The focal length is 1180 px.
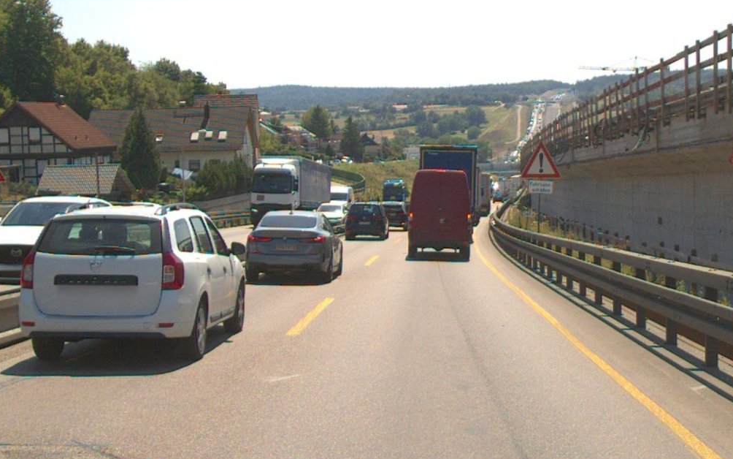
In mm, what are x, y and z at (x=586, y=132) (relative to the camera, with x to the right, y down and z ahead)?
(8821, -3706, 46852)

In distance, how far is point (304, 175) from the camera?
236ft

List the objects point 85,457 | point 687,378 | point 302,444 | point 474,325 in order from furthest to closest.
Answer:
point 474,325 > point 687,378 > point 302,444 > point 85,457

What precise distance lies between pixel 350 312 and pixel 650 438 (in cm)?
978

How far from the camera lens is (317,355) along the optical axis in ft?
40.8

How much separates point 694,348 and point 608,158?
2807 cm

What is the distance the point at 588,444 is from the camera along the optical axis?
7.73 m

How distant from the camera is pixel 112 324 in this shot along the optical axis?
10.8 m

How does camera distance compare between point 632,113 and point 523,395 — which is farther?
point 632,113

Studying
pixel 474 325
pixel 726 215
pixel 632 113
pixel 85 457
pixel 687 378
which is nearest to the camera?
pixel 85 457

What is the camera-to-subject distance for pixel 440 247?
3716 centimetres

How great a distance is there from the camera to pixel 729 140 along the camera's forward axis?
2455 centimetres

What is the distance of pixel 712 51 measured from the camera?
24.8 metres

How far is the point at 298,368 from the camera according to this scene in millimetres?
11491

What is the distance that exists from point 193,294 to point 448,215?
24355 mm

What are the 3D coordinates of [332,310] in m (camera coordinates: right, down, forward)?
(-0.50, 1.16, 17.64)

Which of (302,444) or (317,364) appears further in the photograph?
(317,364)

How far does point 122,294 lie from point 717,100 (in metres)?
17.4

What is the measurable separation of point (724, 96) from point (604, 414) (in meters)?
17.7

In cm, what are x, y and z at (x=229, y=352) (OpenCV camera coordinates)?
(-146, 125, 1270)

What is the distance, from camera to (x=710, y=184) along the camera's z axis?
3026 centimetres

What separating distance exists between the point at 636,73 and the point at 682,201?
3.78 meters

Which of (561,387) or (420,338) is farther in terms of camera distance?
(420,338)
